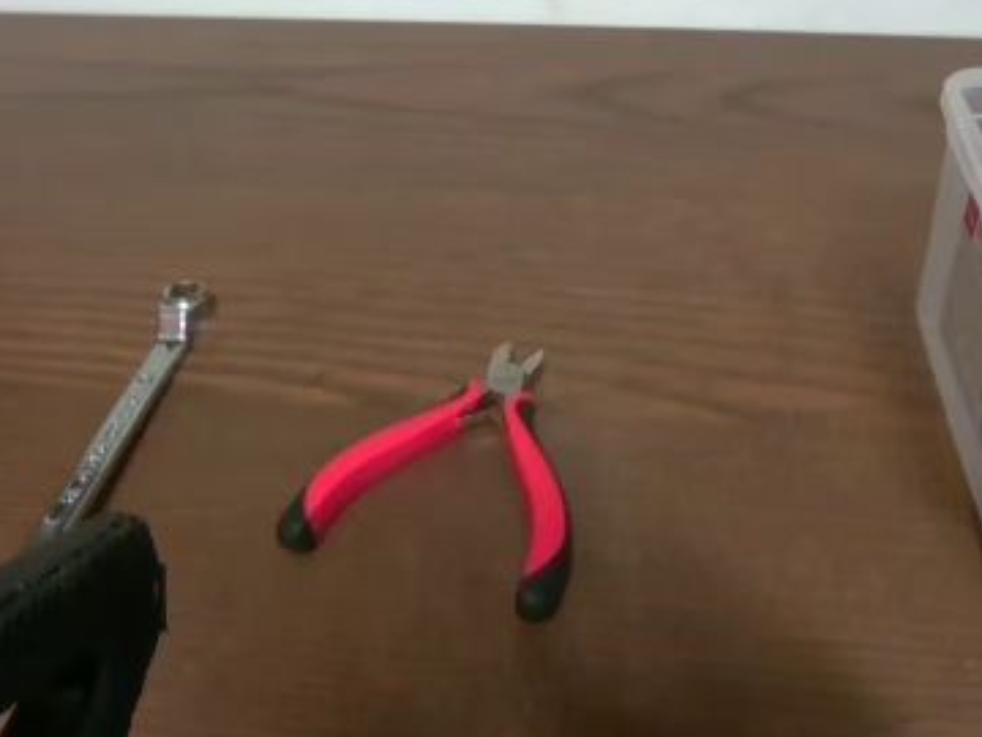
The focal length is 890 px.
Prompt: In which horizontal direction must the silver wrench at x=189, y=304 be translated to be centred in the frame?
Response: Right.

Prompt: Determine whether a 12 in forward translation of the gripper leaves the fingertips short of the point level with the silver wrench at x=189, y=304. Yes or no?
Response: No.

